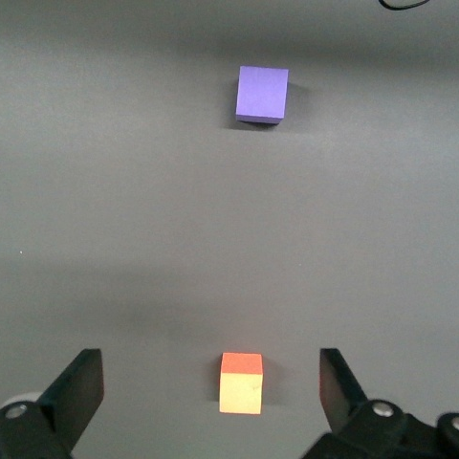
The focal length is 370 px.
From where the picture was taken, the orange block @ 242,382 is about 52.7cm away.
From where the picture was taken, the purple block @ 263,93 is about 46.4cm away.
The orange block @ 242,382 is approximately 6.1cm in width.
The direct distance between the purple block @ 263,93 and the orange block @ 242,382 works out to 39.6cm.
